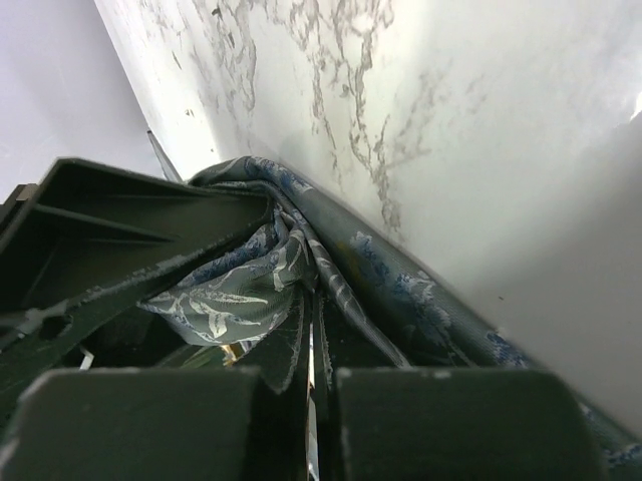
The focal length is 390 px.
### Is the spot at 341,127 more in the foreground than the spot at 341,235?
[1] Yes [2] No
1

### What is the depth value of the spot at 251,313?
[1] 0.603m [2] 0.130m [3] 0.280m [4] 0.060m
2

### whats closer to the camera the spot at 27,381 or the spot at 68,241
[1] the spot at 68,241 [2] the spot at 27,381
2

